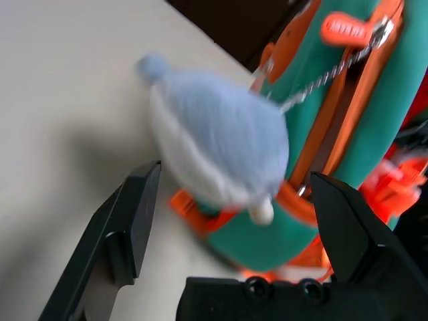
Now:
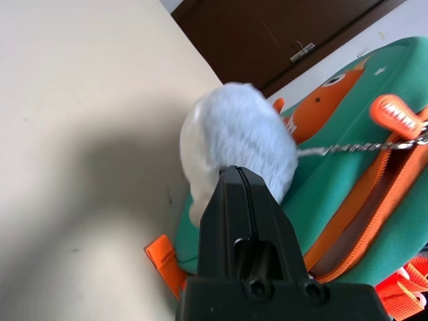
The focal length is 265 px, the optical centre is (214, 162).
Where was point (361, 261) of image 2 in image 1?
[343, 163]
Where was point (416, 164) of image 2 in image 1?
[374, 64]
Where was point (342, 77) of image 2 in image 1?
[308, 6]
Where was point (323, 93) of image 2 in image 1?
[293, 25]
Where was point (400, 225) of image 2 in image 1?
[370, 122]
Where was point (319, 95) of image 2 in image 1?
[290, 28]
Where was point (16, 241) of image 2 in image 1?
[63, 210]
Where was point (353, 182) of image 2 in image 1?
[323, 96]
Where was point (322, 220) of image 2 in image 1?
[302, 136]
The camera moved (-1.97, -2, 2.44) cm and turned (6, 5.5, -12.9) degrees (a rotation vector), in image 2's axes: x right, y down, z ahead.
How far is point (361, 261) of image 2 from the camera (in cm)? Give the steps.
Same point in image 1: (343, 163)
Lens distortion: small
Corrected for the turn = (343, 163) rotated by (-6, -5.5, 12.9) degrees = (308, 215)
Disparity in x = 308 − 361 = -53 px
Pixels from centre = 308 − 214 = 94 px
Depth = (focal length × move right − pixels from centre × move ahead) ÷ disparity = (265 × (-1.97) − 94 × 2.44) ÷ (-53) = (-522.05 − 229.36) ÷ (-53) = -751.41 ÷ (-53) = 14.2 cm
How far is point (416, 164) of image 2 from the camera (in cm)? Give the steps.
Same point in image 1: (374, 64)
Lens distortion: small
Corrected for the turn = (374, 64) rotated by (-6, -5.5, 12.9) degrees = (351, 131)
Disparity in x = 351 − 416 = -65 px
Pixels from centre = 351 − 214 = 137 px
Depth = (focal length × move right − pixels from centre × move ahead) ÷ disparity = (265 × (-1.97) − 137 × 2.44) ÷ (-65) = (-522.05 − 334.28) ÷ (-65) = -856.33 ÷ (-65) = 13.2 cm
